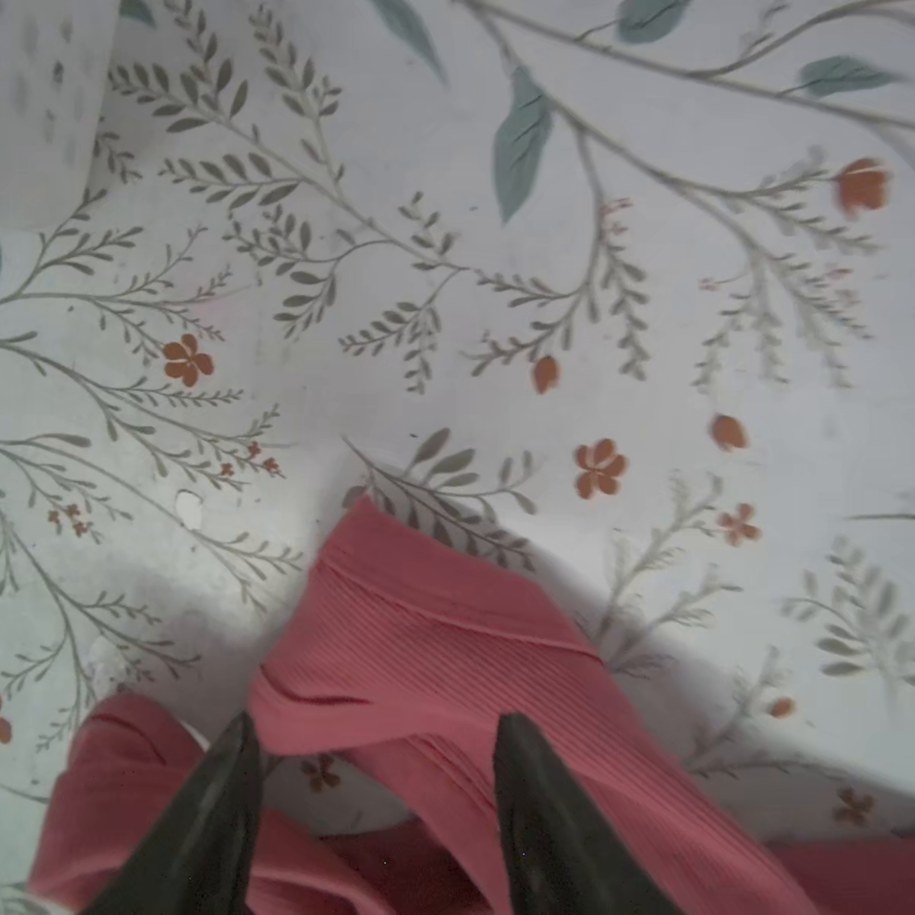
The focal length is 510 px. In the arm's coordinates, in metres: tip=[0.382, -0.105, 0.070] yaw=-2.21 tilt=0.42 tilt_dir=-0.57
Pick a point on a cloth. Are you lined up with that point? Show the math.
Cloth: pixel (424, 643)
Spot straight below the gripper: (389, 660)
Gap right in the picture ≈ 0.009 m
Gap up in the picture ≈ 0.003 m
Picture right, in the arm's axes = (cos(yaw), sin(yaw)) = (cos(-2.21), sin(-2.21)) = (-0.597, -0.803)
Picture up, in the arm's axes = (-sin(yaw), cos(yaw)) = (0.803, -0.597)
Move = gap right * picture right + gap up * picture up = 0.009 * (-0.597, -0.803) + 0.003 * (0.803, -0.597) = (-0.003, -0.009) m
New position = tip + move = (0.382, -0.105) + (-0.003, -0.009) = (0.379, -0.114) m
Distance to move = sqrt((-0.003)^2 + (-0.009)^2) = 0.009 m
Lined up (within 0.02 m)? 0.009 < 0.02, so yes
